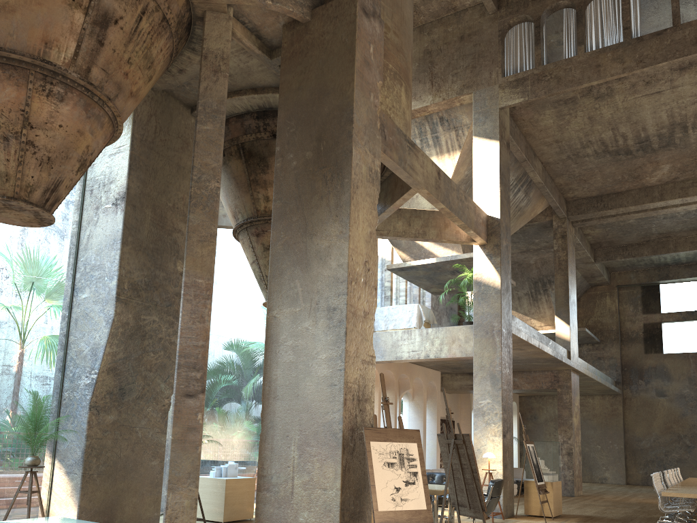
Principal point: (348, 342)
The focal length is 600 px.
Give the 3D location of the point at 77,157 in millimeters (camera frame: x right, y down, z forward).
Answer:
(-2907, -1979, 6411)

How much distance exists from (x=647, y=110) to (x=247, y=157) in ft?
33.5

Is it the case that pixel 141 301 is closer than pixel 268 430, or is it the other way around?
pixel 268 430

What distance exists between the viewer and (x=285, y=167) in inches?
275

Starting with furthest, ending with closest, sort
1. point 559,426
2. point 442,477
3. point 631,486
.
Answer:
point 631,486 → point 559,426 → point 442,477

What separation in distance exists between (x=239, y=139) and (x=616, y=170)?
12.4m

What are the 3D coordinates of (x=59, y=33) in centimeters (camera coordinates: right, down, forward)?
(-280, -299, 580)

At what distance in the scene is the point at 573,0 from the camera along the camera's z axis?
41.7 ft

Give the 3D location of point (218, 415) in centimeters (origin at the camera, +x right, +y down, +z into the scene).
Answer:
(-1082, 606, 4992)

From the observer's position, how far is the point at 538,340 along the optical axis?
15.8 meters

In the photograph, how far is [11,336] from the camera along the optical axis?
4020 cm

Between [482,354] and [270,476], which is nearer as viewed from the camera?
[270,476]

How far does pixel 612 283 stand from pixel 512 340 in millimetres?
15601

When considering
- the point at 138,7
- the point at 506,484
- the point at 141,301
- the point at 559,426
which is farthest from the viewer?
the point at 559,426

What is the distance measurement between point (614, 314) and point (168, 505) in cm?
2499

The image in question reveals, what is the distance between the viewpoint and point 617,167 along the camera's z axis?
17054 mm

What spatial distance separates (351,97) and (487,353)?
7146mm

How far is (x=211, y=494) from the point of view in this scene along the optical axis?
394 inches

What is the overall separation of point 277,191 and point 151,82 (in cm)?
201

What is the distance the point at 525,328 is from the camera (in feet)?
48.7

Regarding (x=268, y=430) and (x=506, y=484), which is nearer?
(x=268, y=430)

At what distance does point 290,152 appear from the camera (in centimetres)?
699

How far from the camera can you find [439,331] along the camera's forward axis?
13.6 metres
